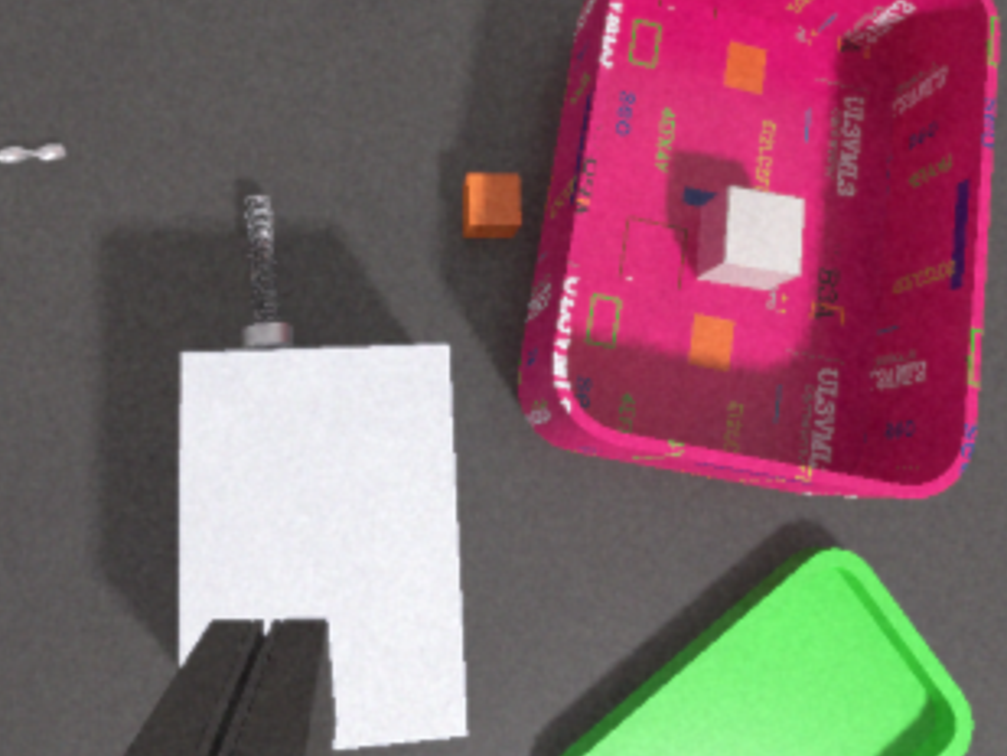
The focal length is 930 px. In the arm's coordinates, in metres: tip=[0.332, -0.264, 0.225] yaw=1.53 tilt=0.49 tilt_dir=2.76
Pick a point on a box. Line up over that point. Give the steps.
Box: at (330, 519)
Where the gripper would land: (324, 541)
Gap right in the image ≈ 0.002 m
Gap up in the image ≈ 0.008 m
Image right, in the arm's axes = (cos(yaw), sin(yaw)) = (cos(1.53), sin(1.53)) = (0.041, 0.999)
Image up, in the arm's axes = (-sin(yaw), cos(yaw)) = (-0.999, 0.041)
Move = gap right × image right + gap up × image up = 0.002 × (0.041, 0.999) + 0.008 × (-0.999, 0.041) = (-0.008, 0.002) m
New position = tip + move = (0.332, -0.264) + (-0.008, 0.002) = (0.324, -0.262) m
Length of the move = √((-0.008)² + 0.002²) = 0.008 m
Lined up before moving (within 0.02 m)? 0.008 < 0.02, so yes
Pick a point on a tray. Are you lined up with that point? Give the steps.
Tray: at (764, 754)
Where the gripper would land: (324, 541)
Gap right in the image ≈ 0.203 m
Gap up in the image ≈ -0.110 m
Image right, in the arm's axes = (cos(yaw), sin(yaw)) = (cos(1.53), sin(1.53)) = (0.041, 0.999)
Image up, in the arm's axes = (-sin(yaw), cos(yaw)) = (-0.999, 0.041)
Move = gap right × image right + gap up × image up = 0.203 × (0.041, 0.999) + (-0.110) × (-0.999, 0.041) = (0.118, 0.198) m
New position = tip + move = (0.332, -0.264) + (0.118, 0.198) = (0.450, -0.066) m
Length of the move = √(0.118² + 0.198²) = 0.230 m
Lined up (within 0.02 m)? 0.230 ≥ 0.02, so no
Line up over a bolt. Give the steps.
Bolt: at (265, 281)
Where the gripper would land: (324, 541)
Gap right in the image ≈ -0.031 m
Gap up in the image ≈ 0.113 m
Image right, in the arm's axes = (cos(yaw), sin(yaw)) = (cos(1.53), sin(1.53)) = (0.041, 0.999)
Image up, in the arm's axes = (-sin(yaw), cos(yaw)) = (-0.999, 0.041)
Move = gap right × image right + gap up × image up = -0.031 × (0.041, 0.999) + 0.113 × (-0.999, 0.041) = (-0.114, -0.026) m
New position = tip + move = (0.332, -0.264) + (-0.114, -0.026) = (0.218, -0.290) m
Length of the move = √((-0.114)² + (-0.026)²) = 0.117 m
Lined up before moving (within 0.02 m)? 0.117 ≥ 0.02, so no
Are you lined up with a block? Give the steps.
Block: at (751, 239)
Where the gripper would land: (324, 541)
Gap right in the image ≈ 0.198 m
Gap up in the image ≈ 0.131 m
Image right, in the arm's axes = (cos(yaw), sin(yaw)) = (cos(1.53), sin(1.53)) = (0.041, 0.999)
Image up, in the arm's axes = (-sin(yaw), cos(yaw)) = (-0.999, 0.041)
Move = gap right × image right + gap up × image up = 0.198 × (0.041, 0.999) + 0.131 × (-0.999, 0.041) = (-0.123, 0.203) m
New position = tip + move = (0.332, -0.264) + (-0.123, 0.203) = (0.209, -0.061) m
Length of the move = √((-0.123)² + 0.203²) = 0.237 m
Lined up (within 0.02 m)? 0.237 ≥ 0.02, so no
